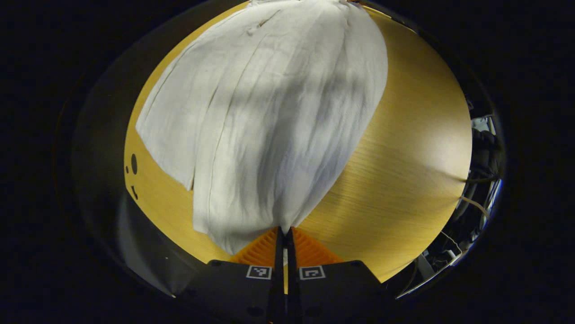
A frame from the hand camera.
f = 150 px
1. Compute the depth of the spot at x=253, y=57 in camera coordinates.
approx. 11.6 centimeters
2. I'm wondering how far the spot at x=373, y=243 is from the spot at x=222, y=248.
approx. 19.4 centimeters
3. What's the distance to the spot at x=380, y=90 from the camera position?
approx. 10.0 centimeters
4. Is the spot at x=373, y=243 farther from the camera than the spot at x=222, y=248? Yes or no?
no
